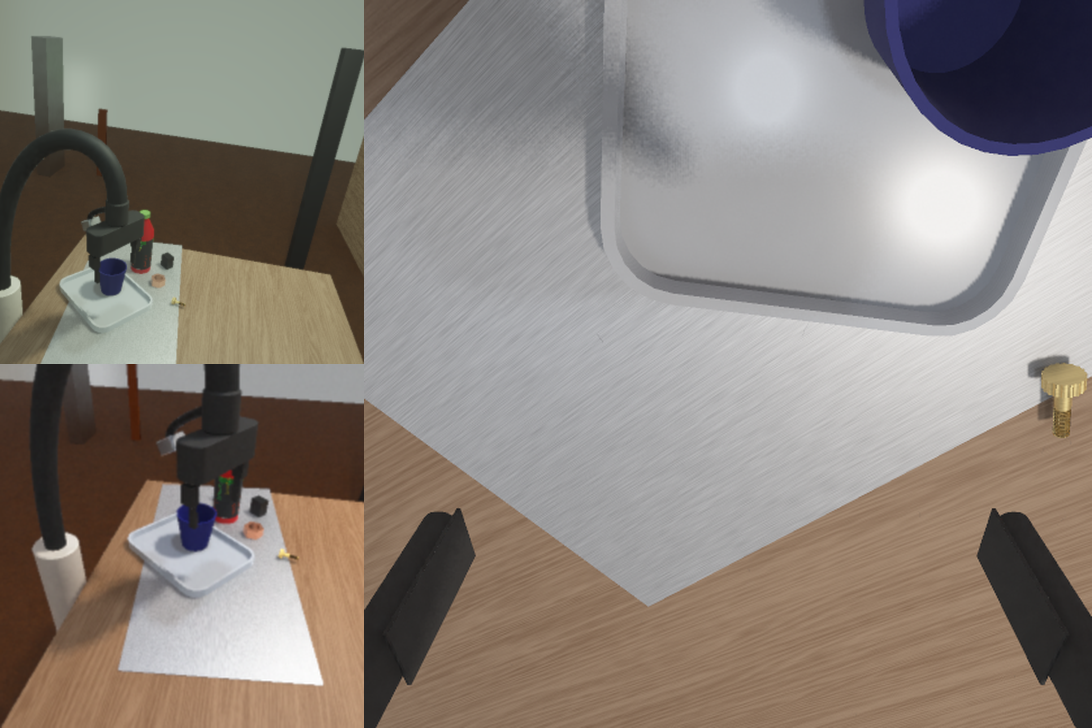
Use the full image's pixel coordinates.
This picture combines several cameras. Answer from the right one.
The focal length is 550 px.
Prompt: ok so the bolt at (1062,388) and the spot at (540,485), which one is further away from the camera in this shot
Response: The spot at (540,485)

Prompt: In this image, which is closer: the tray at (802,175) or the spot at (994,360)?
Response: The tray at (802,175)

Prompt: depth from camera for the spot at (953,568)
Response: 35.8 centimetres

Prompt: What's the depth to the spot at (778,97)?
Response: 20.9 centimetres

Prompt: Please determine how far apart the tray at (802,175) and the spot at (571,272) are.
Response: 11.0 centimetres

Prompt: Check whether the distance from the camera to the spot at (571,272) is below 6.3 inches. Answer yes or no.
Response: No

